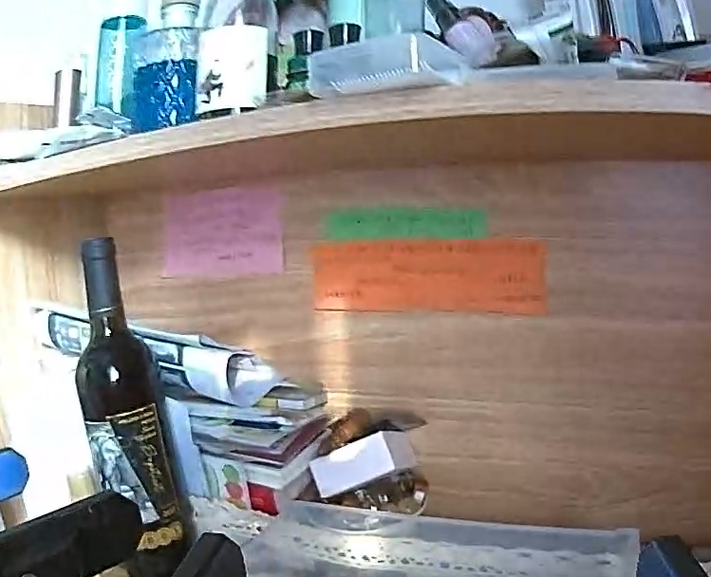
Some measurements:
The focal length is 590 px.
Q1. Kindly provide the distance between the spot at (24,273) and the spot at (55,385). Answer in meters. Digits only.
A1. 0.119

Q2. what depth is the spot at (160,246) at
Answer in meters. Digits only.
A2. 0.597

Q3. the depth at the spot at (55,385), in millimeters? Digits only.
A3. 479

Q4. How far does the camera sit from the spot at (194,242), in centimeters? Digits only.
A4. 58.1

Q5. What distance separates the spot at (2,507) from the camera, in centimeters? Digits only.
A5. 44.7

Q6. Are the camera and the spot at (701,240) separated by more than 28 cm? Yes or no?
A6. Yes.

